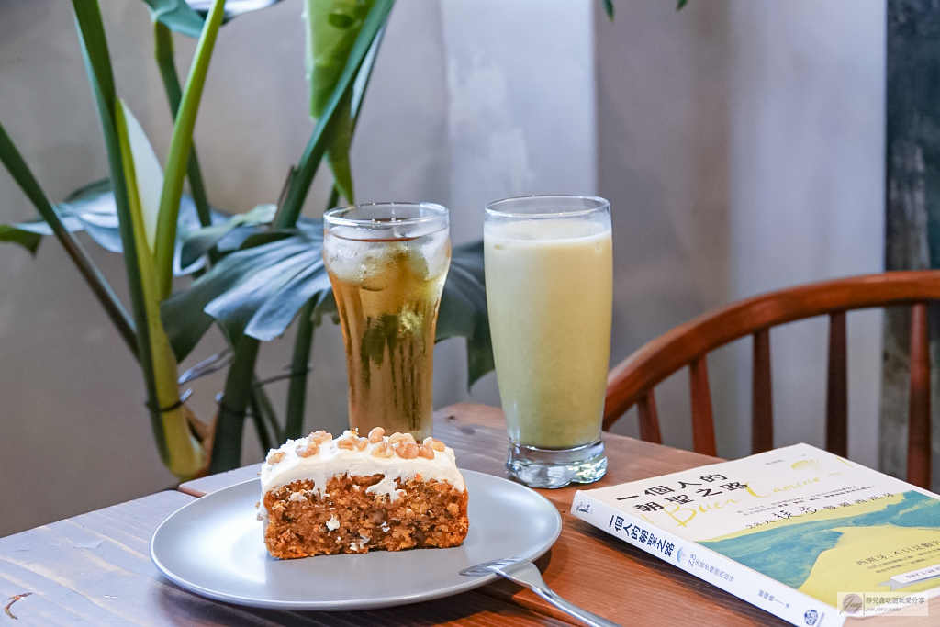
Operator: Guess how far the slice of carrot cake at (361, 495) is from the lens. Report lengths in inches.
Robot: 25.4 inches
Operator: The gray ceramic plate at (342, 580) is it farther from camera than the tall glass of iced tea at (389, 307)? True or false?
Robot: false
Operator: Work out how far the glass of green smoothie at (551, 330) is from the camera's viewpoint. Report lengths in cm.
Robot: 73.8 centimetres
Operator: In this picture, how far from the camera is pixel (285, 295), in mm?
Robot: 920 millimetres
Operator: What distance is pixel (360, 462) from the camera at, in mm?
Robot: 646 millimetres
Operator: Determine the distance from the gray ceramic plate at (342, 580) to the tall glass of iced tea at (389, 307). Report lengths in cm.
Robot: 17.4 centimetres
